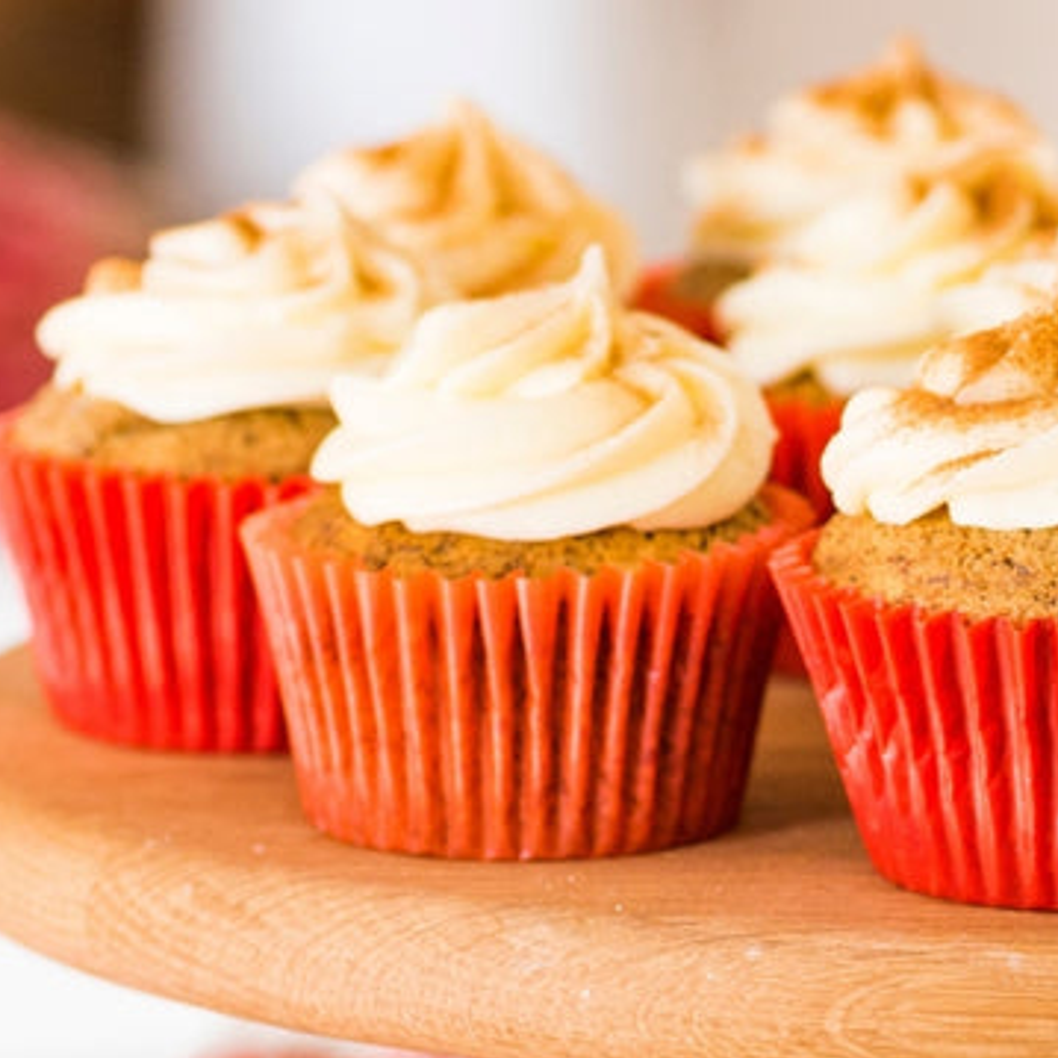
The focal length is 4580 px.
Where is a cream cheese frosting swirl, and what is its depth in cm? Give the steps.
Location: (549, 419)
Opposite edges: (325, 443), (767, 414)
Size in the image = sqrt((767 - 325)^2 + (443 - 414)^2) = 443 px
Physical size ≈ 5.3 cm
Depth = focal length * physical size / size in the image = 4580 * 5.3 / 443 = 54.8 cm
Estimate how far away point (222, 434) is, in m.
0.598
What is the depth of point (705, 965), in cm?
49.7
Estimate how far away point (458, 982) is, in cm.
50.0
